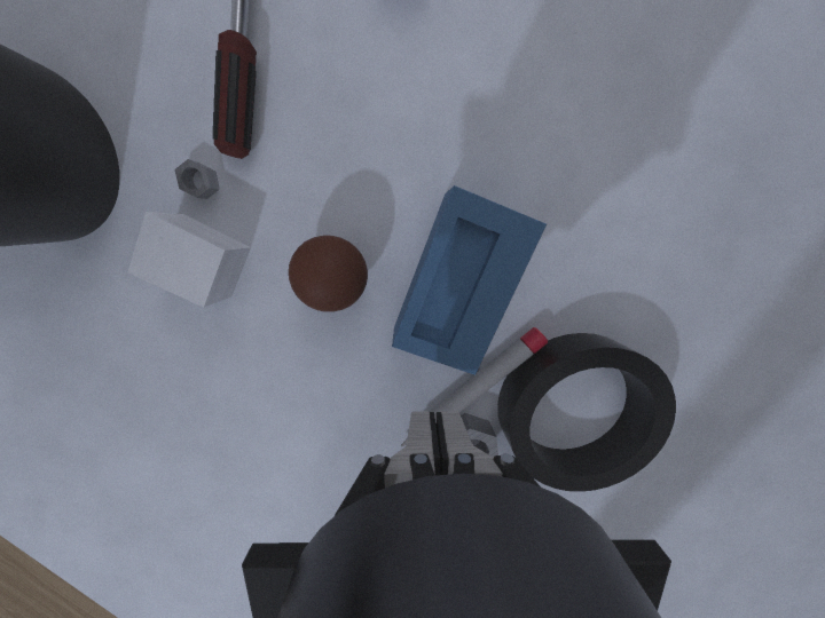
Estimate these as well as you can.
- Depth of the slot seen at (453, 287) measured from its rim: 0.2 inches
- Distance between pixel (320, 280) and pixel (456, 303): 2.7 inches
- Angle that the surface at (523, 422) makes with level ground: 0 deg
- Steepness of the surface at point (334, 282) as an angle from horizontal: 20 deg
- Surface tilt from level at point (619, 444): 90 deg
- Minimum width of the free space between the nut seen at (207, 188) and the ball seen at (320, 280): 2.2 inches
